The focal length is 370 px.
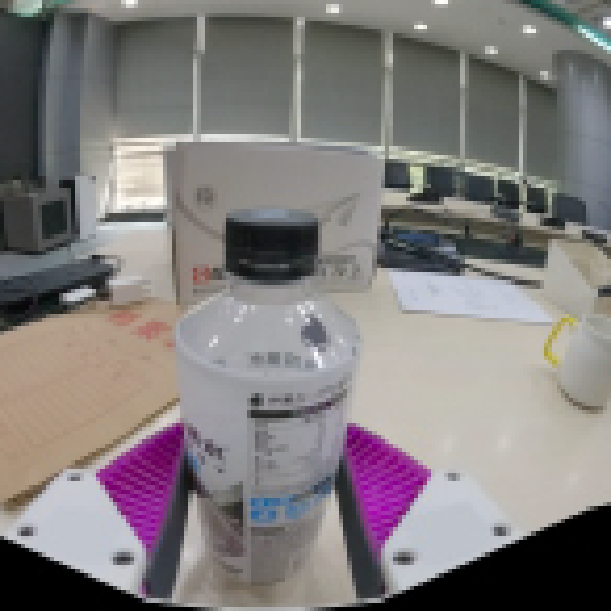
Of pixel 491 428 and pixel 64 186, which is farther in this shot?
pixel 64 186

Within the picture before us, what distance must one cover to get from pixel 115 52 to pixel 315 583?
18.722 ft

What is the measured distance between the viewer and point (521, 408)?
1.067 ft

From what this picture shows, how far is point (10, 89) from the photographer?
2.368 metres

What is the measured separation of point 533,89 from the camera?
4658 millimetres

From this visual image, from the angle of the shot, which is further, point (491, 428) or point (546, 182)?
point (546, 182)

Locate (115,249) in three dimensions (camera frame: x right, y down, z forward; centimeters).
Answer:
(-41.8, -12.2, 72.4)

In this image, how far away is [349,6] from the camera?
335.7cm

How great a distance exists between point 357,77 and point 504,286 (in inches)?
194.79

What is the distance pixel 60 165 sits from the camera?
136.34 inches

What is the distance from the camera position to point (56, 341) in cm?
35.7

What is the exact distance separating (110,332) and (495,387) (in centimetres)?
45.1

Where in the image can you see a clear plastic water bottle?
[265,395]

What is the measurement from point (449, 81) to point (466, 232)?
169.91 inches

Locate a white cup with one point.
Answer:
[592,349]

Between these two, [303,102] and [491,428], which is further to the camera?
[303,102]

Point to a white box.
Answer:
[249, 207]

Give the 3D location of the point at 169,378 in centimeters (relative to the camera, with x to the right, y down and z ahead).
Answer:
(-12.8, 7.2, 32.8)

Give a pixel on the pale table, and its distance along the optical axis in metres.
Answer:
(466,403), 0.335 metres

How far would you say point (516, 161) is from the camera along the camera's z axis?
516.8cm

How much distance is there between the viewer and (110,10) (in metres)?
2.929
